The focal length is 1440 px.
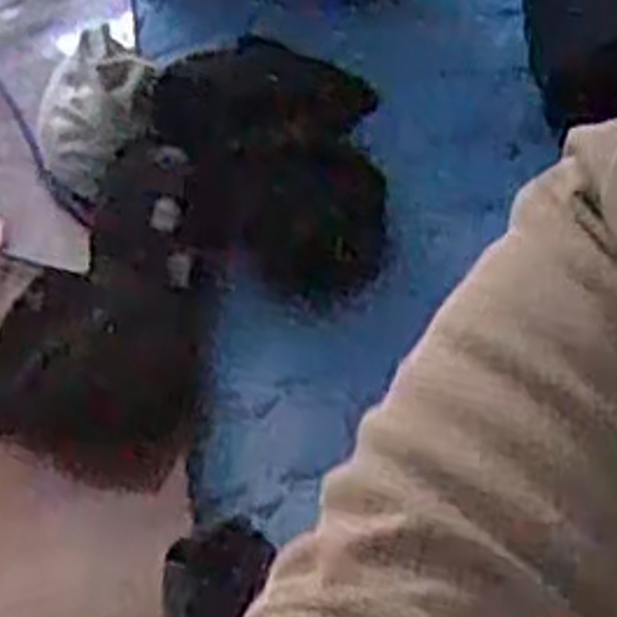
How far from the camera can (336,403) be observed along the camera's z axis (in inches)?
25.57

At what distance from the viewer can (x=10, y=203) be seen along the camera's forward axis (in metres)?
0.75

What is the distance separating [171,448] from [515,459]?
36.2cm

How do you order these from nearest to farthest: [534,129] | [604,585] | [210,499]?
[604,585], [210,499], [534,129]

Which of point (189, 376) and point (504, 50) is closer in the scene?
point (189, 376)

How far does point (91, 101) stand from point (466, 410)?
453 mm

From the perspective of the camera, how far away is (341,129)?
0.72 metres

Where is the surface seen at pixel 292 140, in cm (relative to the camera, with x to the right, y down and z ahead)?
(-0.8, -8.1, 69.5)

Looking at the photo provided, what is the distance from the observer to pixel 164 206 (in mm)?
688

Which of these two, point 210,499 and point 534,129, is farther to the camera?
point 534,129

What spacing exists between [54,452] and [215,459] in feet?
0.24

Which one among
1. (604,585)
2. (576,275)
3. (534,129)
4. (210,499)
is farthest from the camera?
(534,129)

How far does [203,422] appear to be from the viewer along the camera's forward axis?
65.7 cm

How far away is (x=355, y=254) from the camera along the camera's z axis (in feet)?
2.22

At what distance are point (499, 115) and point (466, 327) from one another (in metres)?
0.43

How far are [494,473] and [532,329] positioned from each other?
3.9cm

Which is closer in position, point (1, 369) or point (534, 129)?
point (1, 369)

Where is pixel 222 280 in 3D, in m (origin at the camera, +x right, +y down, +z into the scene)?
(-0.039, -0.013, 0.665)

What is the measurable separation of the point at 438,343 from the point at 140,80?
1.359ft

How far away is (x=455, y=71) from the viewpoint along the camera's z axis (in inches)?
30.58

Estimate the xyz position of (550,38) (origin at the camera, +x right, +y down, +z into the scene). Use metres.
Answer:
(0.135, -0.150, 0.789)

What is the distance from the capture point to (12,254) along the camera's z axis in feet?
2.40

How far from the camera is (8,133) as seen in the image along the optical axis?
2.578 feet
